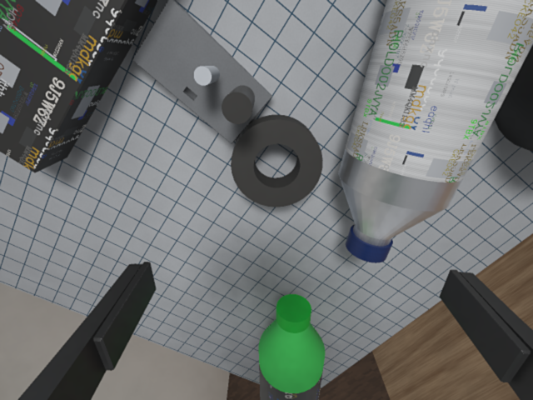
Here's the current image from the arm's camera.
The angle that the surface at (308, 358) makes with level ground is 41°.
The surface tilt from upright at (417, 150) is 71°.
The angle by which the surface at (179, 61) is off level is 0°.
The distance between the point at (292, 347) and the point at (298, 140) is 17.1 cm.
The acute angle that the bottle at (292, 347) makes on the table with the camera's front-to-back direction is 0°.
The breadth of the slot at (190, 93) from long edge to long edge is 0.4 cm.
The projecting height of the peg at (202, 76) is 2.9 cm.
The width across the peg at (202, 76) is 0.9 cm.
